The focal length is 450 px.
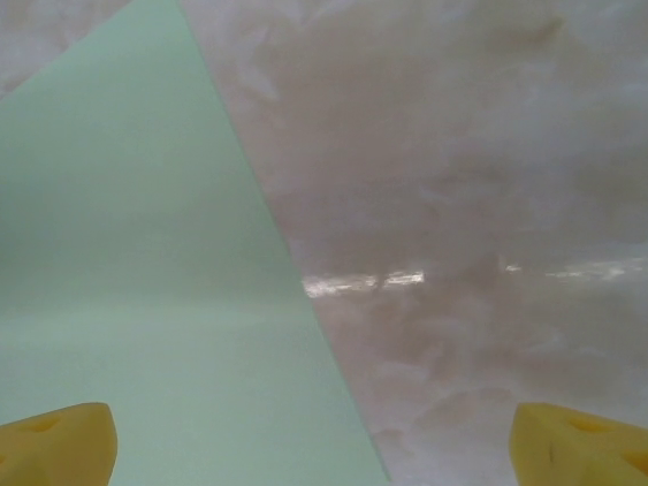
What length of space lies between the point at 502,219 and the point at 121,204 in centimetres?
13.1

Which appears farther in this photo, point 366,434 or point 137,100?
point 137,100

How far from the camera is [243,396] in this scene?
15.2 centimetres

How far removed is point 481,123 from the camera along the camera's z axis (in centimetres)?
13.6

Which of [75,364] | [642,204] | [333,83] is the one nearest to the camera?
[642,204]

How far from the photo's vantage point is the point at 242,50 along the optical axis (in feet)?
0.507

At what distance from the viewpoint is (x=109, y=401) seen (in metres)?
0.165

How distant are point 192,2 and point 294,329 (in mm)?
119

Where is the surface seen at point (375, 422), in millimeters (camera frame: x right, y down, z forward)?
(16, 56, 141)

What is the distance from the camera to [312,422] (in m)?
0.146

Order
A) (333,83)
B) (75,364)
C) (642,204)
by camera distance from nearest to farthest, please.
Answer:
(642,204) → (333,83) → (75,364)

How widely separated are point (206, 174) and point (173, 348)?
0.063 m

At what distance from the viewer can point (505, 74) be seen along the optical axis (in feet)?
0.441

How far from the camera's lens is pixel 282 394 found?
149mm

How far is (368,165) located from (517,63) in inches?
2.03

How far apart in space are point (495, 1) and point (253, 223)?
0.100m

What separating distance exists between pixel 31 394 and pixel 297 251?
125 mm

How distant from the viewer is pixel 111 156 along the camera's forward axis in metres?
0.166

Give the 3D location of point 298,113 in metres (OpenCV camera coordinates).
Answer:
(-0.008, -0.043, 0.150)

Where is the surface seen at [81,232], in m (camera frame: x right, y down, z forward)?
(-0.092, -0.004, 0.169)

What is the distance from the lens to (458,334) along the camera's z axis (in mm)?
136

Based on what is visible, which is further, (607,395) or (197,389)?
(197,389)

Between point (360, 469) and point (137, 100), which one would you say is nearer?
point (360, 469)
